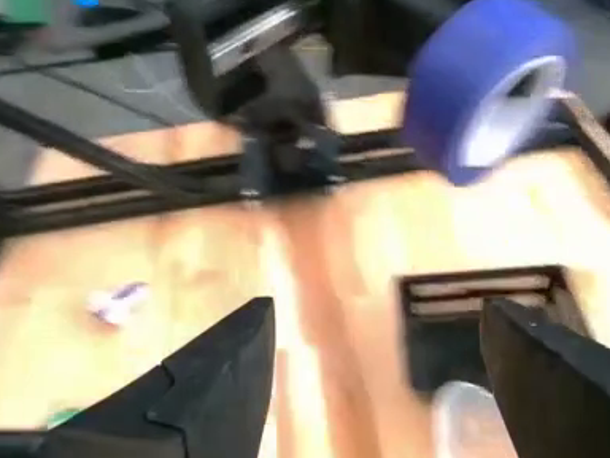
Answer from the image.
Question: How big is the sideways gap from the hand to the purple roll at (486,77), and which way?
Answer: 1.3 in right

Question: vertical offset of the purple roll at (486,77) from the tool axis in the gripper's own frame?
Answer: 1.7 in up

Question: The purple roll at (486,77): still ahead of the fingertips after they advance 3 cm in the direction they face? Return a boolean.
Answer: true

